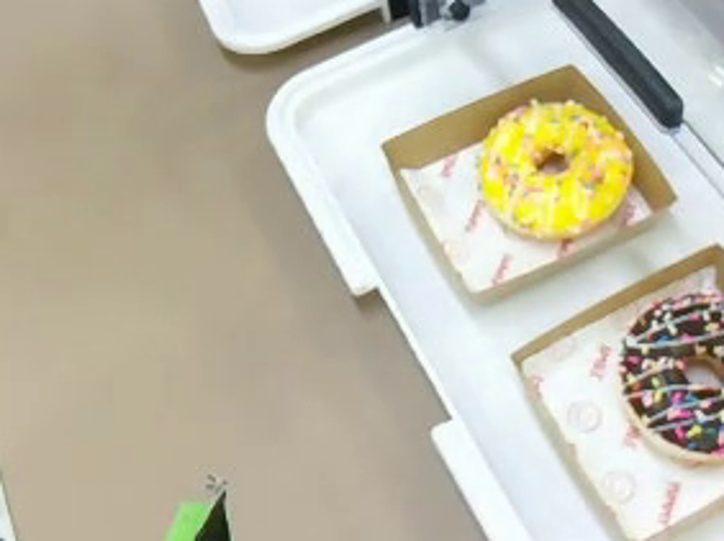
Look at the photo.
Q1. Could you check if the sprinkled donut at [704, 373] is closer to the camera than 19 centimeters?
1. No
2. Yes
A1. 1

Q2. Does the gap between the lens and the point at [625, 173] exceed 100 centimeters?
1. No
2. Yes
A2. 1

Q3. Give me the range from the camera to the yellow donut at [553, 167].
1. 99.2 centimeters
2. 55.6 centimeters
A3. 2

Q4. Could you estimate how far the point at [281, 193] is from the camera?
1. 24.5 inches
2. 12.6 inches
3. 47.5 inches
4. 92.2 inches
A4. 1

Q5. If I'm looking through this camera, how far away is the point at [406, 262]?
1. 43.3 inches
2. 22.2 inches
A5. 2

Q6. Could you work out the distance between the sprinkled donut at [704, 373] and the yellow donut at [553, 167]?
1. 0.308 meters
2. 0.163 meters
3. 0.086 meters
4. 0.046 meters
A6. 2

